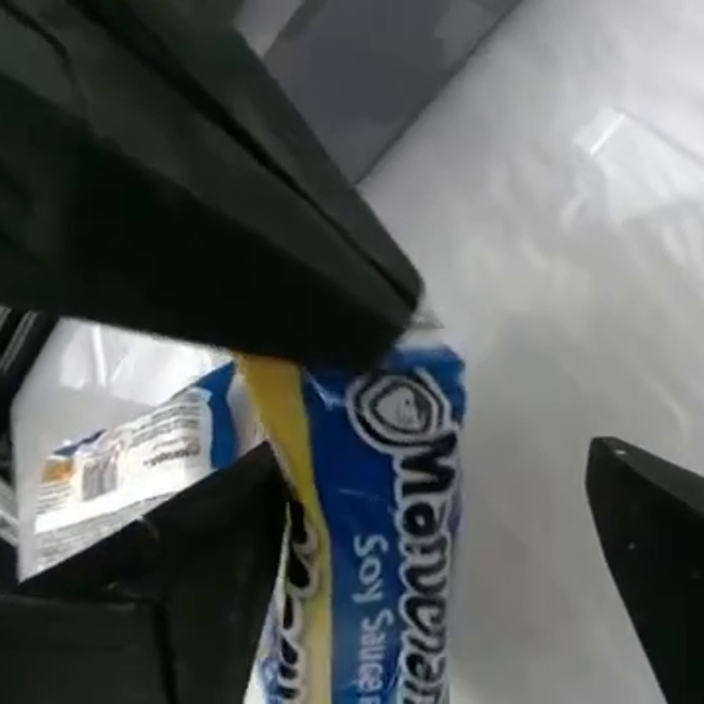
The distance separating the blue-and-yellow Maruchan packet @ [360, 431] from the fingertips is 32 mm.
